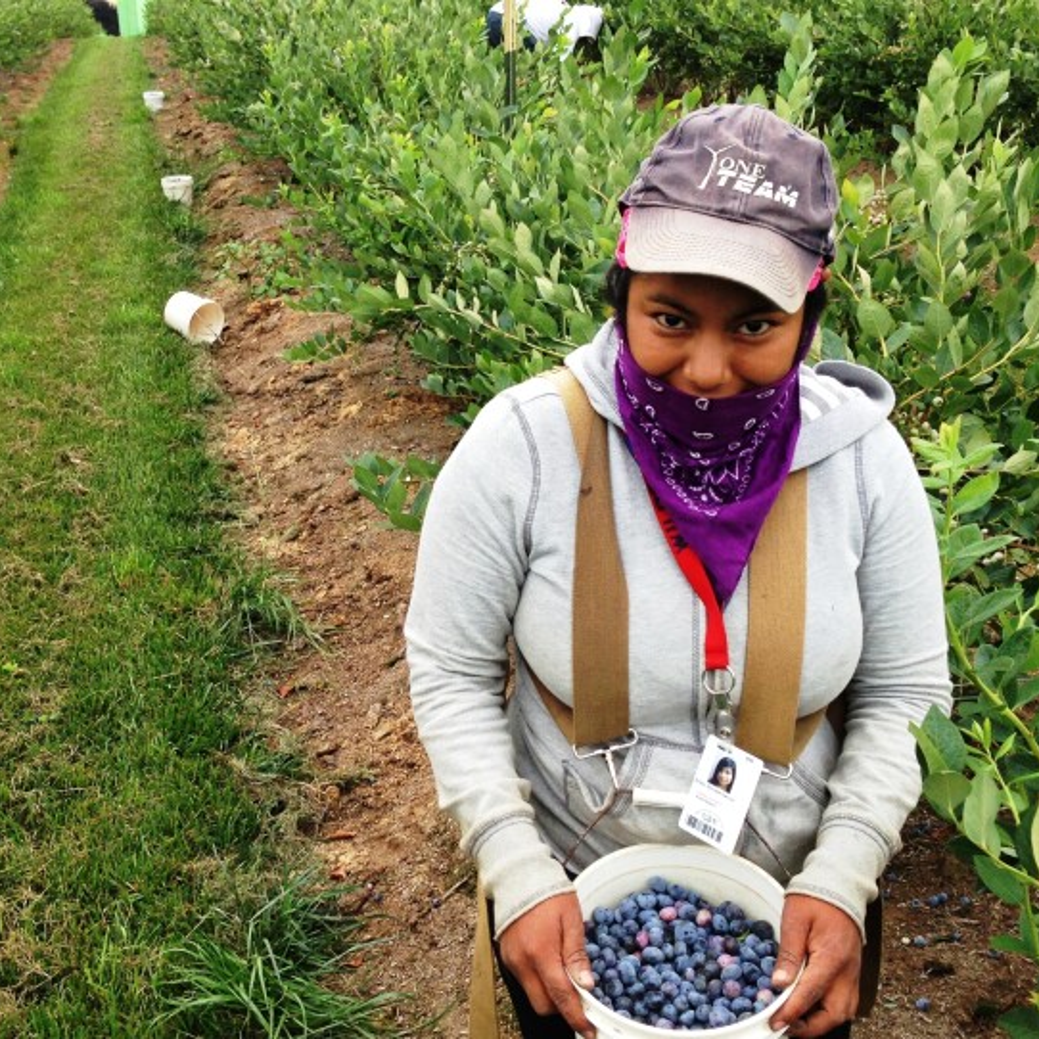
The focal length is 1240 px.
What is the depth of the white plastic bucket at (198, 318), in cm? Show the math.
Edges: (163, 318), (225, 318)
Real span ≈ 36.1 cm
Apparent span = 225 − 163 = 62 px
Distance from the camera = focal length × real span / apparent span = 1240 × 36.1 / 62 = 722.0 cm
